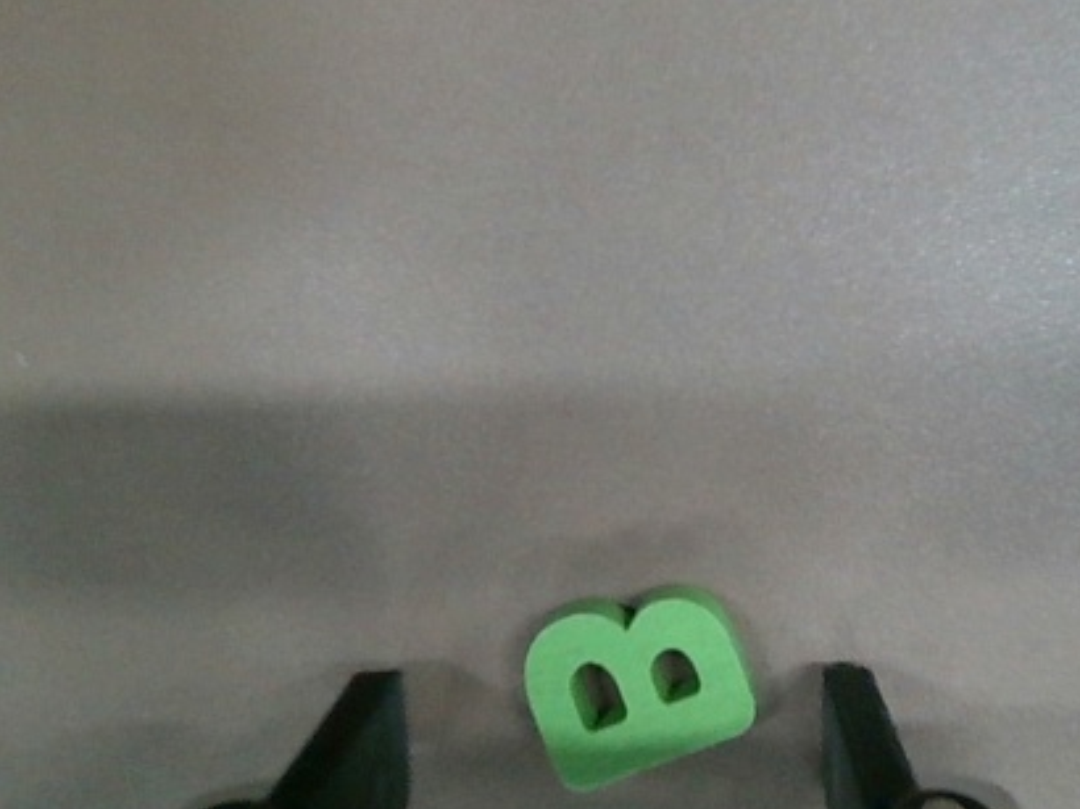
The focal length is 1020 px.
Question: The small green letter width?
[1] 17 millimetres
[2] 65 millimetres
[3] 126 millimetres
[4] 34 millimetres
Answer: 4

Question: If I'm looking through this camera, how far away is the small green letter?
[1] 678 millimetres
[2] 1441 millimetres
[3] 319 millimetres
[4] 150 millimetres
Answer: 4

